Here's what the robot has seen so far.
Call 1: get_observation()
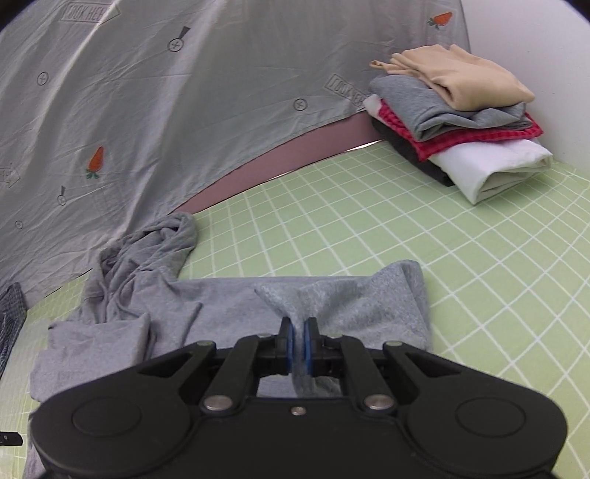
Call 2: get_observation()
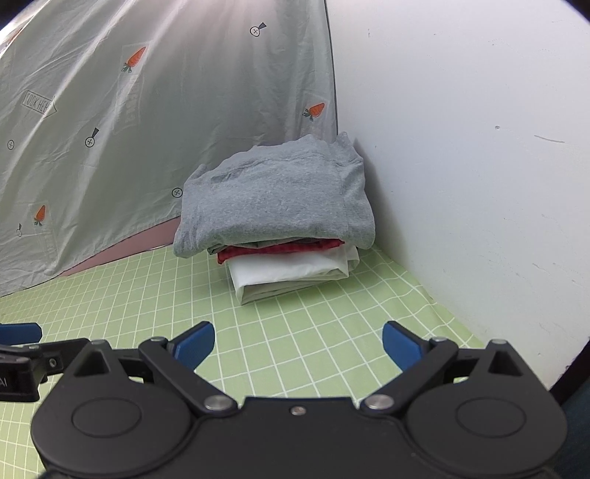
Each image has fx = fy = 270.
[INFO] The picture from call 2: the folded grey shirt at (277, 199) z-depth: 42.5cm.
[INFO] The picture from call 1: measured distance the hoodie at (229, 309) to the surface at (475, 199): 34.9cm.
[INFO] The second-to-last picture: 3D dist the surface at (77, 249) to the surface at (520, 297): 80.2cm.
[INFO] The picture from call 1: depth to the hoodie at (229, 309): 29.7cm.
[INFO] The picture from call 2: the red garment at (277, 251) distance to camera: 46.1cm.
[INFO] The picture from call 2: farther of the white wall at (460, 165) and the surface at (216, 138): The surface at (216, 138).
